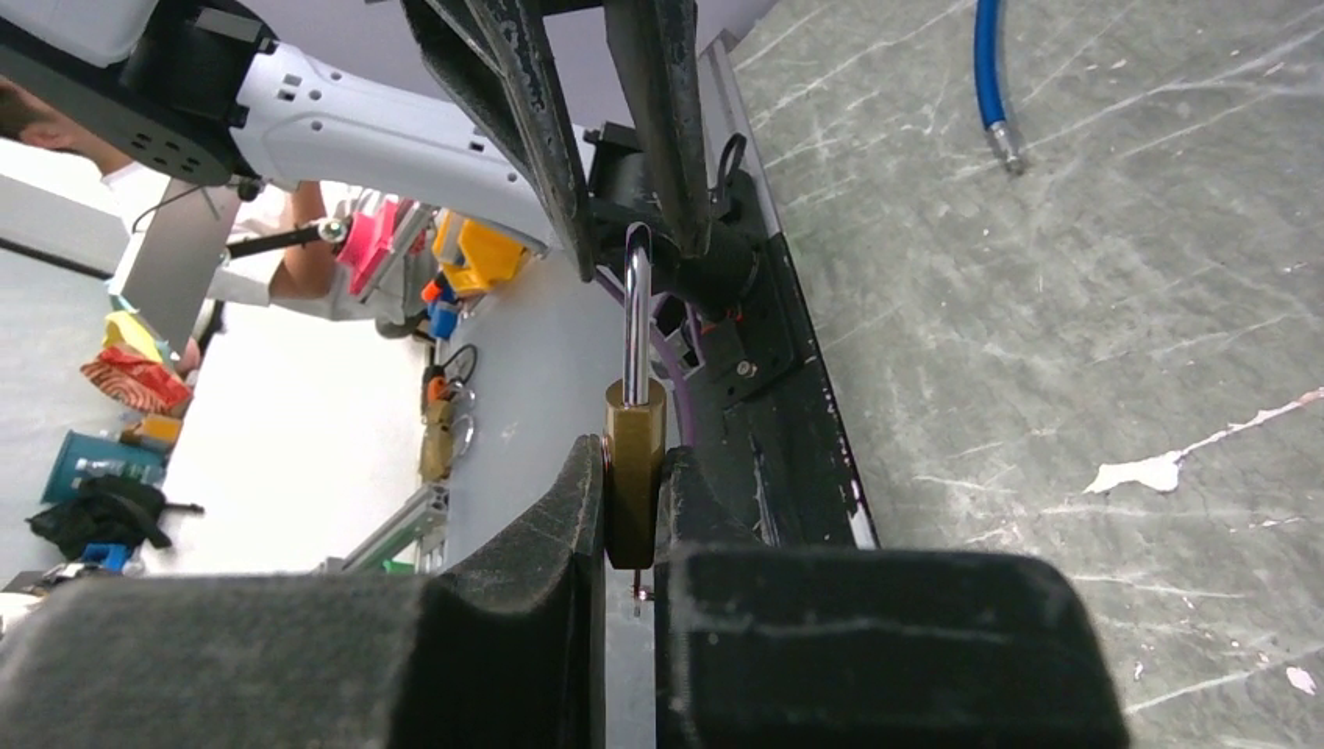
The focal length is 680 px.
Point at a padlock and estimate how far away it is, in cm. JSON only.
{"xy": [636, 397], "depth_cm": 12.8}
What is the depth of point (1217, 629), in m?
0.243
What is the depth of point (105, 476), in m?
2.116
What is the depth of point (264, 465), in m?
2.300
